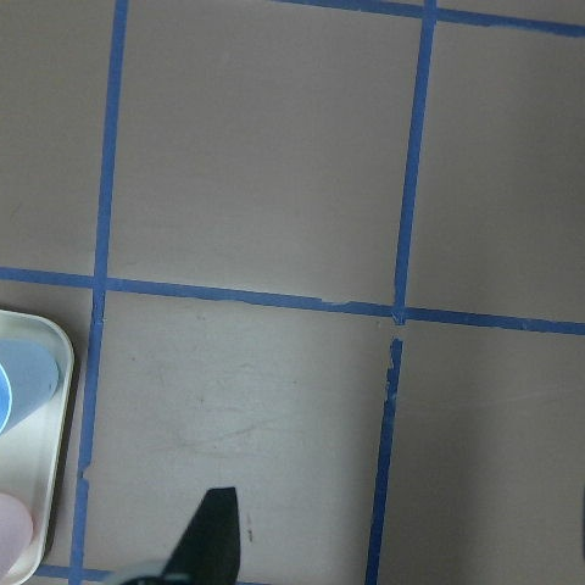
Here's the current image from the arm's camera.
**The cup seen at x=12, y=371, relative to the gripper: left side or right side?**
I'd say left.

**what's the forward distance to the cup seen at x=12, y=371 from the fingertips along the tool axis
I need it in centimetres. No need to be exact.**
Still 21 cm.

